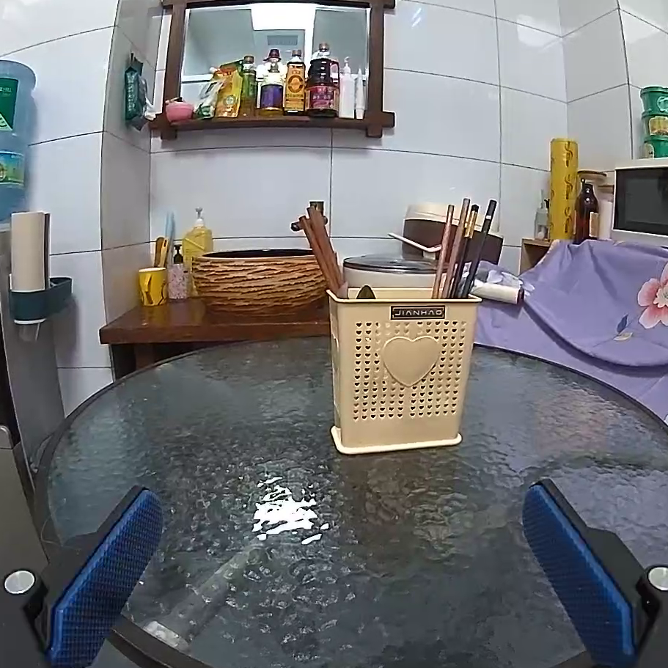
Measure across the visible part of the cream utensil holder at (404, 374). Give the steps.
Actual size: about 13.7 cm
Edges: (333, 371), (469, 368)
Apparent size = sqrt((469 - 333)^2 + (371 - 368)^2) = 136 px
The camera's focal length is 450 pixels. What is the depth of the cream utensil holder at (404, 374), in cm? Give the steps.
Depth = focal length * actual size / apparent size = 450 * 13.7 / 136 = 45.3 cm
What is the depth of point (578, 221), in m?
1.196
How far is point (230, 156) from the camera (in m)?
1.311
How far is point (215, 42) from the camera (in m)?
1.187
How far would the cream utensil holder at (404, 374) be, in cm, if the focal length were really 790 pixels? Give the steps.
Depth = focal length * actual size / apparent size = 790 * 13.7 / 136 = 79.6 cm
